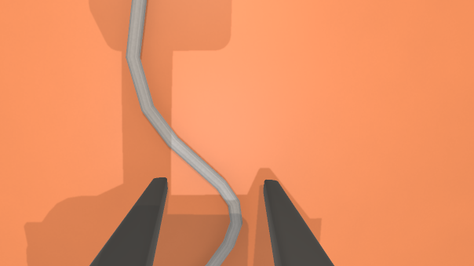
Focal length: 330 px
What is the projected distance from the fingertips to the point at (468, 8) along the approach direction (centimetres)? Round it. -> Roughly 4 cm ahead of the tips.
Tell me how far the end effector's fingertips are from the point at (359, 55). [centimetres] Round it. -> Around 8 cm to the point at (359, 55).
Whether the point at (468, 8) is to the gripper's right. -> yes
